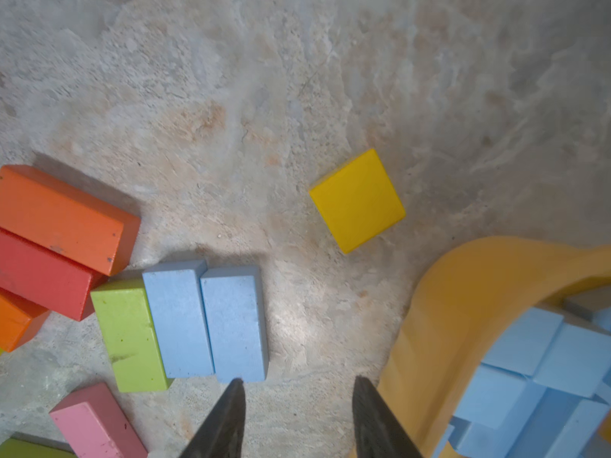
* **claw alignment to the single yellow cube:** Right by 23 millimeters and up by 54 millimeters
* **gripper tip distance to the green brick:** 107 millimeters
